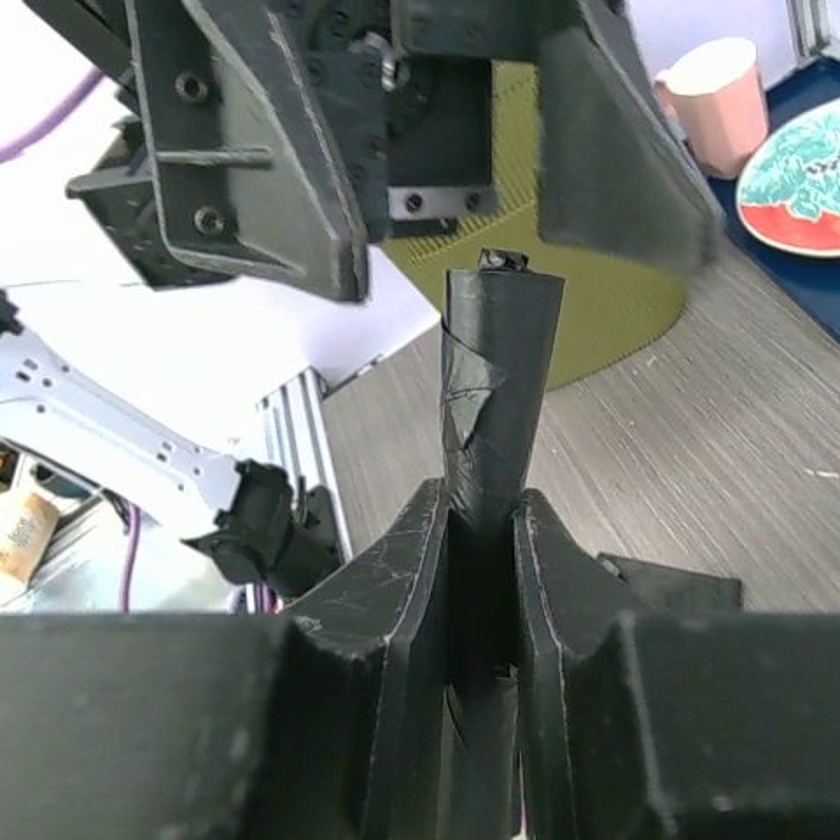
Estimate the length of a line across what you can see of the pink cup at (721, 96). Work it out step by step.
Physical size: about 11.3 cm
Edges: (693, 51), (755, 150)
Size in the image = sqrt((755 - 693)^2 + (150 - 51)^2) = 117 px
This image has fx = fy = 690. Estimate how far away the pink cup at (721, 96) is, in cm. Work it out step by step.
Distance = focal length * physical size / size in the image = 690 * 11.3 / 117 = 66.6 cm
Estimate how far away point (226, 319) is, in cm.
81.2
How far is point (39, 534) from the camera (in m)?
0.927
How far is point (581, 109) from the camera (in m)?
0.178
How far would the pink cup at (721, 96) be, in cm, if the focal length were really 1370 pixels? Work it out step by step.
Distance = focal length * physical size / size in the image = 1370 * 11.3 / 117 = 132.3 cm
